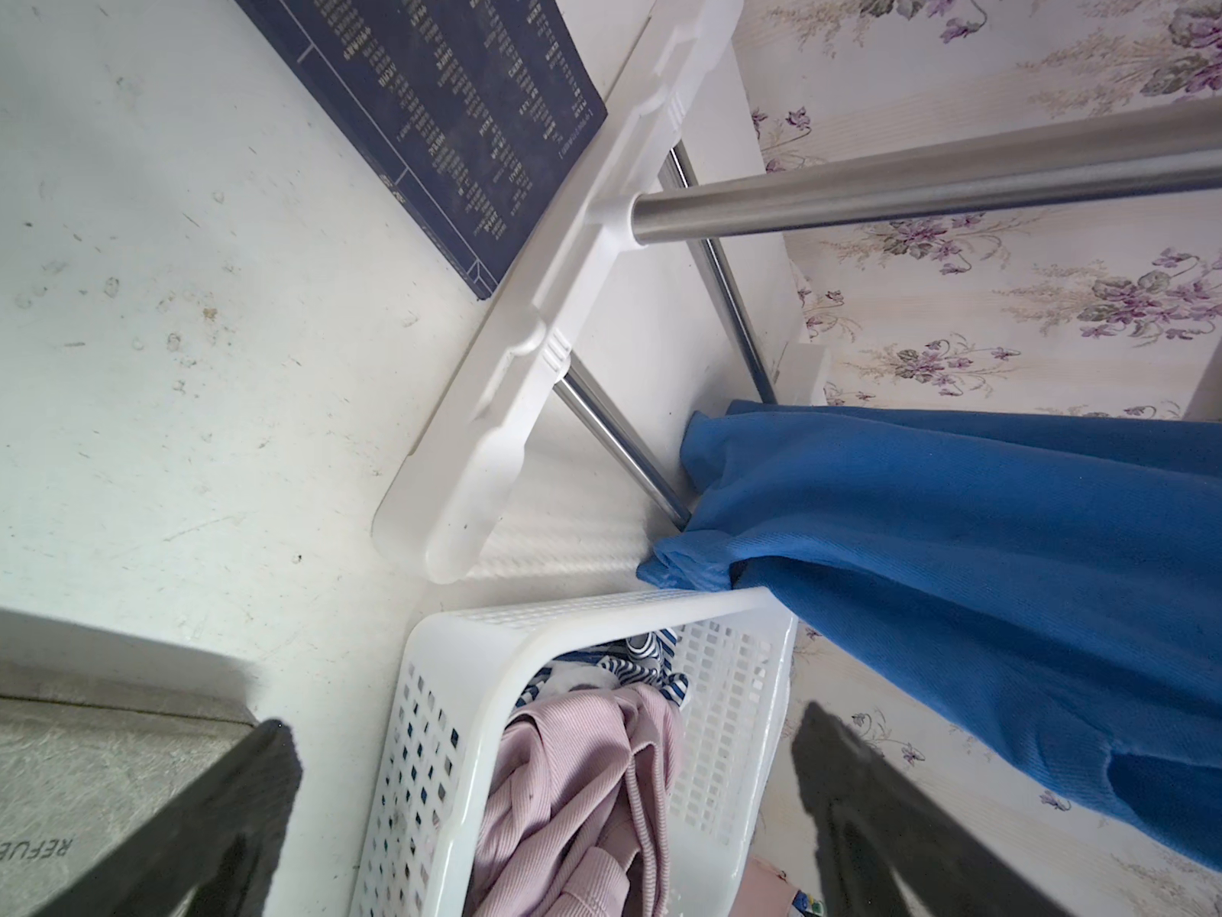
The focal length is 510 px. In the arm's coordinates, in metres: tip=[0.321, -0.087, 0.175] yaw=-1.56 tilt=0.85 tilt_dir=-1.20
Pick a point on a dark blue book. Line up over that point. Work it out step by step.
Dark blue book: pixel (454, 87)
Going straight down, the gripper lands at: (250, 527)
Error right in the picture: about 0.097 m
Error up in the picture: about 0.173 m
Picture right, in the arm's axes = (cos(yaw), sin(yaw)) = (cos(-1.56), sin(-1.56)) = (0.011, -1.000)
Picture up, in the arm's axes = (-sin(yaw), cos(yaw)) = (1.000, 0.011)
Move = error right * picture right + error up * picture up = 0.097 * (0.011, -1.000) + 0.173 * (1.000, 0.011) = (0.174, -0.095) m
New position = tip + move = (0.321, -0.087) + (0.174, -0.095) = (0.495, -0.182) m
Distance to move = sqrt(0.174^2 + (-0.095)^2) = 0.198 m
Already lined up (within 0.02 m)? 0.198 >= 0.02, so no
